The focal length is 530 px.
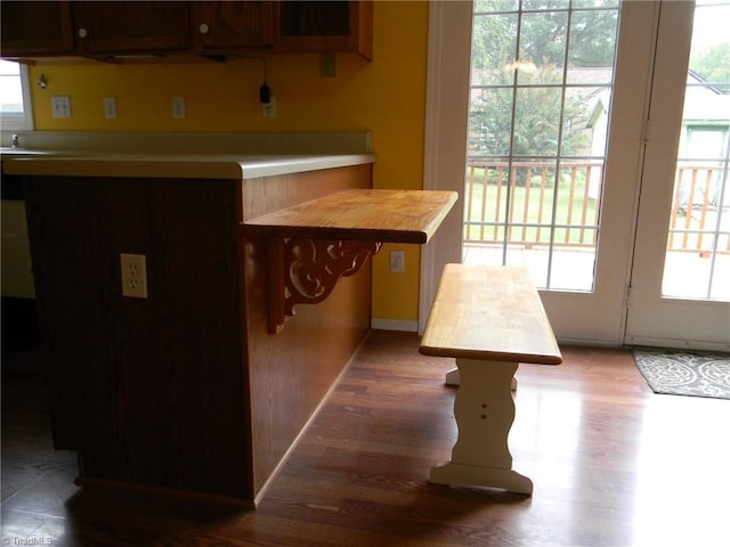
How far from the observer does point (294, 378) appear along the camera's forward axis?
1701mm

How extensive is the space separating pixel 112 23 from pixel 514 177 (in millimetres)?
1930

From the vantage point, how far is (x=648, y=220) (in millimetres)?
2498

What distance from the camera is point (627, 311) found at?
2607mm

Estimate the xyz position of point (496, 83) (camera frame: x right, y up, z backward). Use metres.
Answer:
(0.62, 0.89, -2.51)

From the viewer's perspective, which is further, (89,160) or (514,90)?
(514,90)

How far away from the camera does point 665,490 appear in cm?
151

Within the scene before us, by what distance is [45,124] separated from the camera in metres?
2.94

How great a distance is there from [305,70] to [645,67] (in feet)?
5.08

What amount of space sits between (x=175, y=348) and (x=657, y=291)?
2235 mm

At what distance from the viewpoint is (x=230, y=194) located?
4.12 ft

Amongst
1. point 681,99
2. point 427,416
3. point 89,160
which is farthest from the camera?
point 681,99

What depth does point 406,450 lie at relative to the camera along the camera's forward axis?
5.63 ft

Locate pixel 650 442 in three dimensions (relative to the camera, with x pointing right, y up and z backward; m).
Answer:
(0.94, -0.56, -1.76)

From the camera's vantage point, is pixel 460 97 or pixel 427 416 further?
pixel 460 97

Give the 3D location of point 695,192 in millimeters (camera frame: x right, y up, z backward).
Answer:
(1529, 378, -2473)

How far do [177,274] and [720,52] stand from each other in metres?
2.45

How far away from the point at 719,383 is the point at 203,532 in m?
2.07

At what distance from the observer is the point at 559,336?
8.85 feet

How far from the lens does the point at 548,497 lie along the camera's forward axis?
148 cm

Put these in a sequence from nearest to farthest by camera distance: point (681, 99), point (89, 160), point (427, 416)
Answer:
1. point (89, 160)
2. point (427, 416)
3. point (681, 99)

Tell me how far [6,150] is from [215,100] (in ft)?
3.61

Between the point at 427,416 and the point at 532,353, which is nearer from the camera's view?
the point at 532,353
